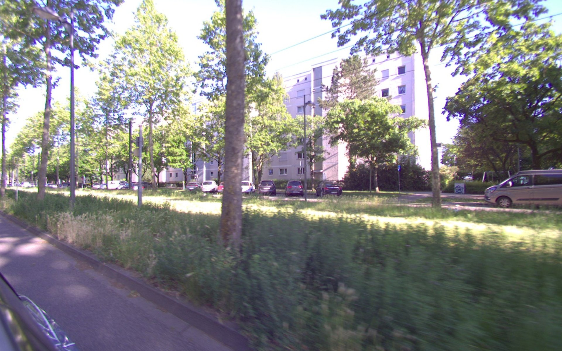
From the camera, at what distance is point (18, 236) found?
26.2 feet

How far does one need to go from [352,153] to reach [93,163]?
6350 centimetres

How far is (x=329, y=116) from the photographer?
155ft

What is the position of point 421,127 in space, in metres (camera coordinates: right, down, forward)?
(14.34, -4.53, 28.90)

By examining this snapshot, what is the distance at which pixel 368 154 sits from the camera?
2487 cm

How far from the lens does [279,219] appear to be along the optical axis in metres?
9.77

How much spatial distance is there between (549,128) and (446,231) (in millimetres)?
18457

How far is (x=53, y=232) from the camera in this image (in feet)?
24.2

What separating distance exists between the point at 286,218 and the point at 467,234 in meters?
5.25

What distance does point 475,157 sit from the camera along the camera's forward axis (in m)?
27.8

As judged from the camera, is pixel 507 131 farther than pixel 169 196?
No

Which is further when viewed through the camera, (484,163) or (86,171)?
(86,171)

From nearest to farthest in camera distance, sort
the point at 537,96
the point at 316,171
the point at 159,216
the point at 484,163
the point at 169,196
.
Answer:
the point at 159,216 < the point at 537,96 < the point at 169,196 < the point at 484,163 < the point at 316,171

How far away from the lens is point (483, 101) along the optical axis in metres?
20.6

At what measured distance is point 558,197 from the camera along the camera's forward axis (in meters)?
15.0

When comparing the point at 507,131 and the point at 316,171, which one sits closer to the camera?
the point at 507,131

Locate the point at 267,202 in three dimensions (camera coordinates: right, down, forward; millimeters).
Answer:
(-512, 1542, 16317)

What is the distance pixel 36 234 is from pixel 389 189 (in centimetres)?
3259

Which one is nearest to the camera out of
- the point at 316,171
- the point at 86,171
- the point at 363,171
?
the point at 363,171

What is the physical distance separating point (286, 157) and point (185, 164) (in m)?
18.7

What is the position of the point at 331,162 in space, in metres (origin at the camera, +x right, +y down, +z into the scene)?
(8.82, -1.89, 46.88)

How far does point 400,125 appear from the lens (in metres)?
30.8

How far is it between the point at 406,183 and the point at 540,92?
17494 mm
